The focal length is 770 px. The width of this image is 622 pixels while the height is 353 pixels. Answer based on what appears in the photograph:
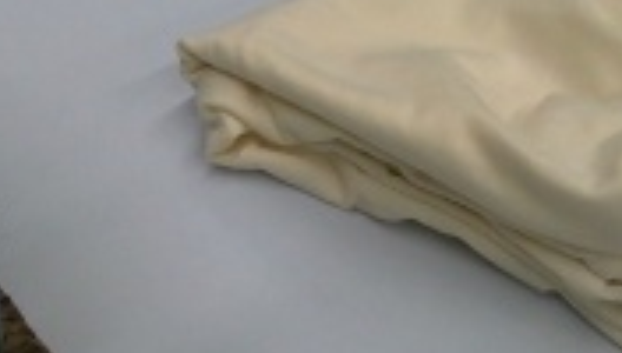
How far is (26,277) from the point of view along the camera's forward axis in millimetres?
241

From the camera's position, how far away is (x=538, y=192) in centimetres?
22.0

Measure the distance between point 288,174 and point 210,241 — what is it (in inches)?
1.54

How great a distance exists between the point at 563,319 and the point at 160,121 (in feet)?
0.53

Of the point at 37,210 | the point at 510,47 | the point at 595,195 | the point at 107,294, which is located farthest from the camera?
the point at 510,47

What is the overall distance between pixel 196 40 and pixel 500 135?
0.12 m

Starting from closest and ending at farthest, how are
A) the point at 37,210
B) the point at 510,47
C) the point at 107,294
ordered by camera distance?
the point at 107,294 → the point at 37,210 → the point at 510,47

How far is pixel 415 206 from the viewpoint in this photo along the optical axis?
10.20 inches

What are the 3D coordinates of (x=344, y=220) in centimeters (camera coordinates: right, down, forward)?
(1.1, 1.6, 27.3)

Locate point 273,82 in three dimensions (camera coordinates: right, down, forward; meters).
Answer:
(-0.013, -0.032, 0.263)

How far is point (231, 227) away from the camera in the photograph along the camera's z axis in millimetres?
264

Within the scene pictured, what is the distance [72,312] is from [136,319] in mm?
20

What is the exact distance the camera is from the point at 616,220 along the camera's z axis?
21.6 cm

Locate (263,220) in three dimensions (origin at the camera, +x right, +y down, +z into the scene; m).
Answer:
(-0.017, 0.016, 0.269)

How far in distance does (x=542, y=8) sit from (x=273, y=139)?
12.2 cm

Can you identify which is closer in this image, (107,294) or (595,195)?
(595,195)

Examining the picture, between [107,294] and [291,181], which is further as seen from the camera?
[291,181]

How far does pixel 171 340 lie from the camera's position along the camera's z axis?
0.23m

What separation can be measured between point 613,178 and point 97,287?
6.18 inches

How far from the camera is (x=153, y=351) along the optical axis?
22.7 centimetres

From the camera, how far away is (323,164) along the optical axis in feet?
0.90

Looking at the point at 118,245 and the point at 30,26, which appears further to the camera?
the point at 30,26

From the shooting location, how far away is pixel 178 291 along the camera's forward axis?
0.801ft
